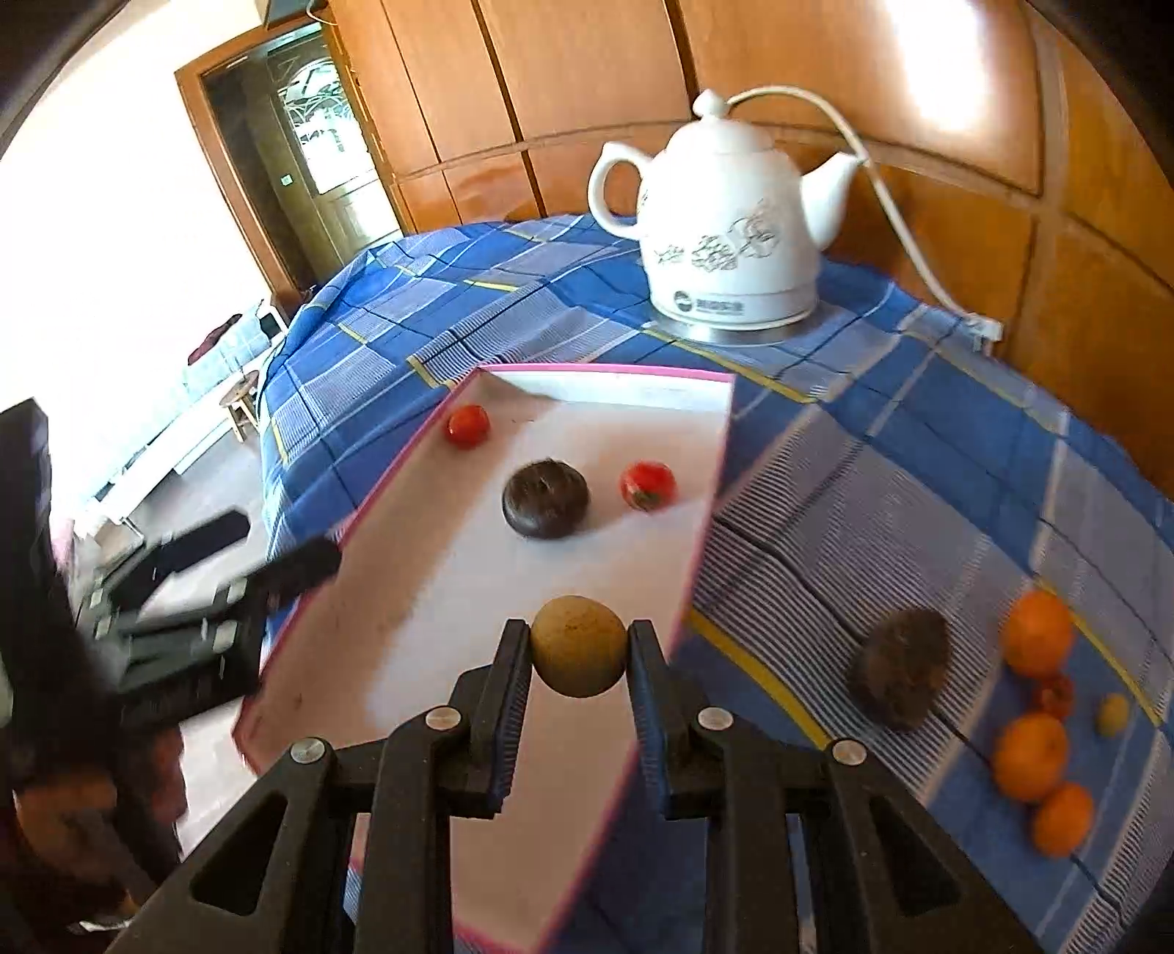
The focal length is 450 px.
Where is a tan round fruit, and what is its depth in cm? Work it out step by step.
Location: (577, 647)
Opposite edges: (579, 596), (579, 698)
Span in the image = 698 - 596 = 102 px
Real span ≈ 2.7 cm
Distance from the camera = focal length · real span / span in the image = 450 · 2.7 / 102 = 11.9 cm
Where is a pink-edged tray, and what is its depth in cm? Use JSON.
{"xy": [661, 379], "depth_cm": 26.6}
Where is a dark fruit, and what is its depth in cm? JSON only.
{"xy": [899, 669], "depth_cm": 12.9}
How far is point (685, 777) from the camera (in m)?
0.069
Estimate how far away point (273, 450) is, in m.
0.404
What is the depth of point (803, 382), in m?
0.266
